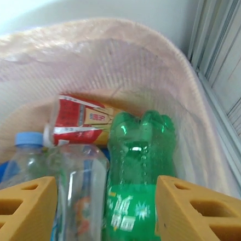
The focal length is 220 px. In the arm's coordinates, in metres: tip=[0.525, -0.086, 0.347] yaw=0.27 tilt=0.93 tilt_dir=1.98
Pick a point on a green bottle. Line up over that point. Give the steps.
Green bottle: at (141, 159)
Where the gripper would land: (127, 197)
Error right in the image: about 0.014 m
Error up in the image: about 0.028 m
Image right, in the arm's axes = (cos(yaw), sin(yaw)) = (cos(0.27), sin(0.27)) = (0.964, 0.267)
Image up, in the arm's axes = (-sin(yaw), cos(yaw)) = (-0.267, 0.964)
Move = error right * image right + error up * image up = 0.014 * (0.964, 0.267) + 0.028 * (-0.267, 0.964) = (0.006, 0.031) m
Goal = tip + move = (0.525, -0.086) + (0.006, 0.031) = (0.531, -0.055) m
Distance to move = sqrt(0.006^2 + 0.031^2) = 0.032 m
Lined up before moving (within 0.02 m)? 0.032 >= 0.02, so no
